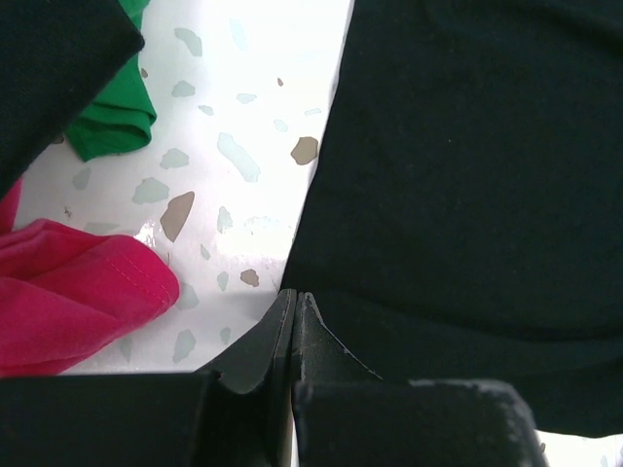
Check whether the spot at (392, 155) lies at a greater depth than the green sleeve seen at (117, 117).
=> yes
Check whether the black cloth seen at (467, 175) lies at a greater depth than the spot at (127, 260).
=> yes
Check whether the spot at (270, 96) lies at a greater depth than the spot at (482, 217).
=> no
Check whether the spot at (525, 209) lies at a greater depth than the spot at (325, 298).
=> yes
